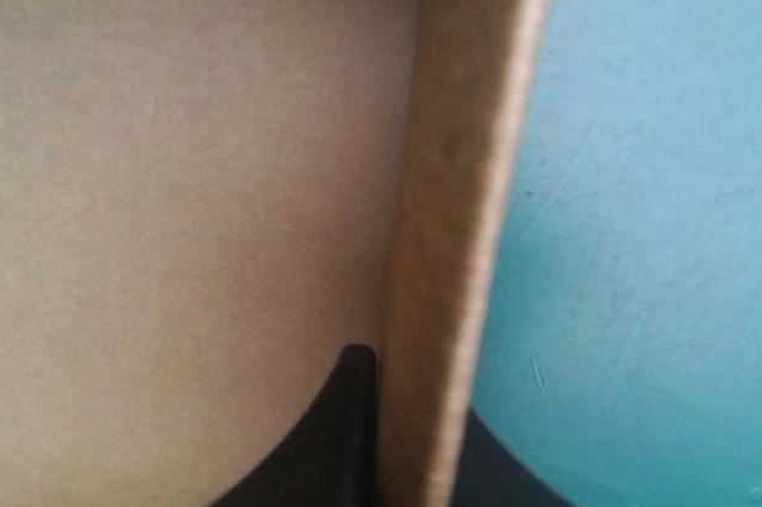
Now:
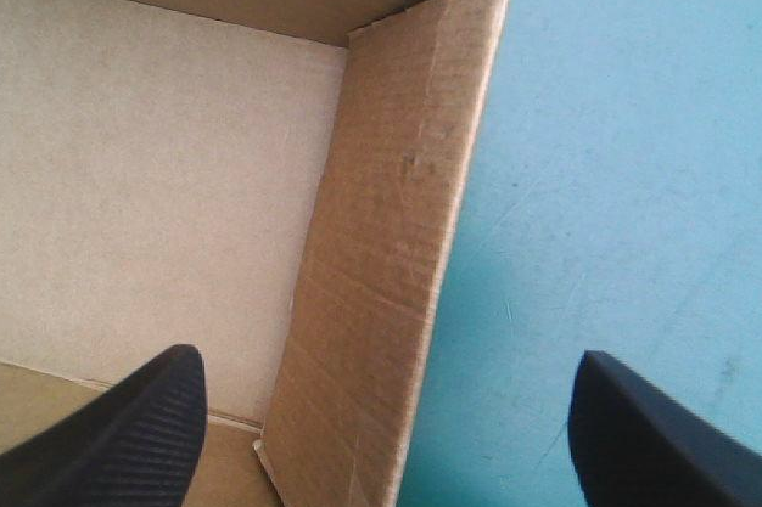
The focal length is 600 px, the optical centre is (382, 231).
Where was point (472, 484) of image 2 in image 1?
out of view
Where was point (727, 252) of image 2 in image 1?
out of view
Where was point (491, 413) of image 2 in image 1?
out of view
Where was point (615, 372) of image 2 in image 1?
on the gripper
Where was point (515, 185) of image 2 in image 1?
[529, 194]
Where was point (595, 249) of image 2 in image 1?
[658, 275]
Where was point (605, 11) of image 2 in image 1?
out of view
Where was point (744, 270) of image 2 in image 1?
out of view
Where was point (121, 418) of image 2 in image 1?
on the gripper
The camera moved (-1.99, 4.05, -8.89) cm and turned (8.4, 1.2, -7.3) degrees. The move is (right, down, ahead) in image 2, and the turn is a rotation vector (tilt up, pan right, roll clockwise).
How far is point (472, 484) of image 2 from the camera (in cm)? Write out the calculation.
In image 1: out of view, so can't triangulate
Depth ≈ 26.8 cm
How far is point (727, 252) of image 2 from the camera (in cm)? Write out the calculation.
In image 1: out of view, so can't triangulate
Depth ≈ 25.8 cm
